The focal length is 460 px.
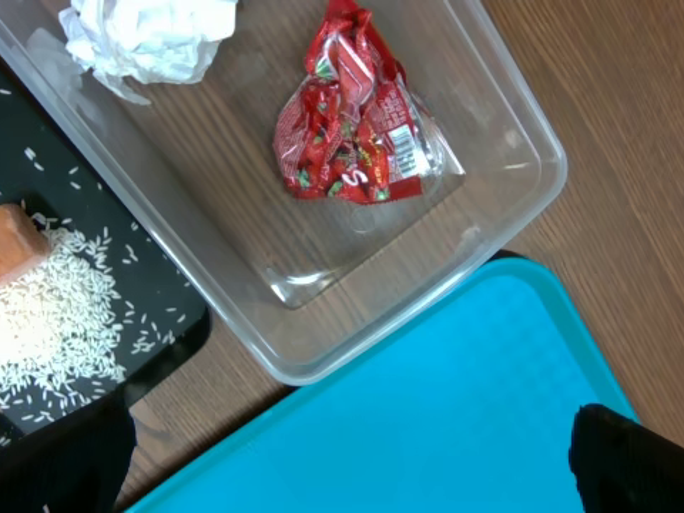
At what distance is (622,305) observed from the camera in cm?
36.0

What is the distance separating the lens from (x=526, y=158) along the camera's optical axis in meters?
0.24

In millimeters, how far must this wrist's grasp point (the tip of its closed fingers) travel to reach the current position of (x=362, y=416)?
255

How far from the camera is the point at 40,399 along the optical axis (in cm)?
30.4

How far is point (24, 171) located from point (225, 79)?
135 millimetres

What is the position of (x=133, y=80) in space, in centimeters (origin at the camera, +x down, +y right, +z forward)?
(-10.9, -12.9, 28.8)

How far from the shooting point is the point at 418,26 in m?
0.27

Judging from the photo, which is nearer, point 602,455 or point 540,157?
point 602,455

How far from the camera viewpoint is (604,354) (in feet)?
1.19

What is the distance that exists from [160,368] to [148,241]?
0.08m

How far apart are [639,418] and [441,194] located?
10.14 inches

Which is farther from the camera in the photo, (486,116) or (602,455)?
(486,116)

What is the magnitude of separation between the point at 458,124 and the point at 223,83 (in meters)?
0.16

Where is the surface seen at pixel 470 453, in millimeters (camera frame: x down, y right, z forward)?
(153, 100, 354)

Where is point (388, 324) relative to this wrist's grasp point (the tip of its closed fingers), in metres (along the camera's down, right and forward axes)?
(0.000, 0.022, 0.137)

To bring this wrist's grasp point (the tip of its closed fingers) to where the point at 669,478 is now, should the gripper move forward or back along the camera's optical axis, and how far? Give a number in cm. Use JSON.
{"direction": "back", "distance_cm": 2.9}

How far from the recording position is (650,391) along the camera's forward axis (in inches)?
14.76

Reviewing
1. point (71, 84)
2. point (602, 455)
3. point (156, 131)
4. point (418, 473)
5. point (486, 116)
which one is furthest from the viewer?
point (418, 473)

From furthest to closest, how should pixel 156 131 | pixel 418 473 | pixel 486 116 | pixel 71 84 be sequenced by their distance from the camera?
pixel 418 473
pixel 156 131
pixel 486 116
pixel 71 84

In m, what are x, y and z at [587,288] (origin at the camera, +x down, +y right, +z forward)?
(0.025, 0.191, 0.354)

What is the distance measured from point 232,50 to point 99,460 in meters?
0.27

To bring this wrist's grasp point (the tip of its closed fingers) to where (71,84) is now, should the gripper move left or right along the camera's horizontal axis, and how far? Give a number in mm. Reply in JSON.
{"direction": "left", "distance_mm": 137}

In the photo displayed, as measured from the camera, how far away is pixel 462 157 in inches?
12.64

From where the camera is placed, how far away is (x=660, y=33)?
13.19 inches

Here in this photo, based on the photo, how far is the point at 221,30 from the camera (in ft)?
0.77

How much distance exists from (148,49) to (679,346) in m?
0.44
